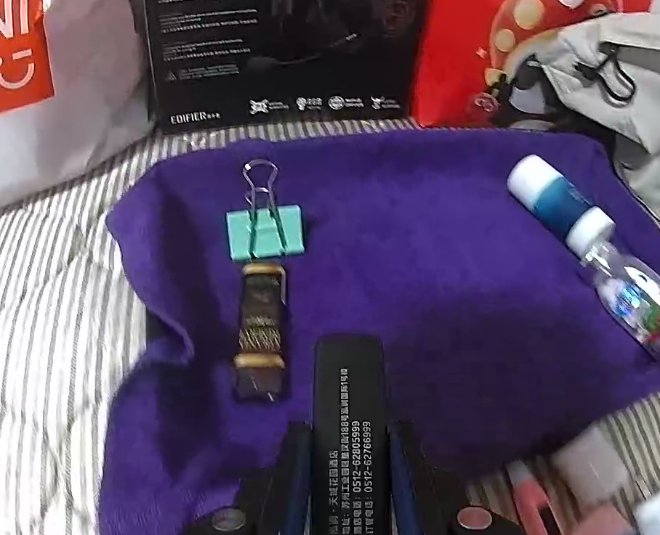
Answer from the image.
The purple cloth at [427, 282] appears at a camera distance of 24.8 centimeters.
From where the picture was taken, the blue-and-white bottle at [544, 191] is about 27.3 centimeters away.
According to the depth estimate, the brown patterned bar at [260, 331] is 20.9 centimeters from the camera.
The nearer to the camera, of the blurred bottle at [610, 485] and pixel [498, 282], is the blurred bottle at [610, 485].
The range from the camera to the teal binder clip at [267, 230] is 24.8 centimeters.
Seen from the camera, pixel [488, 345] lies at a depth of 22.2 centimeters.
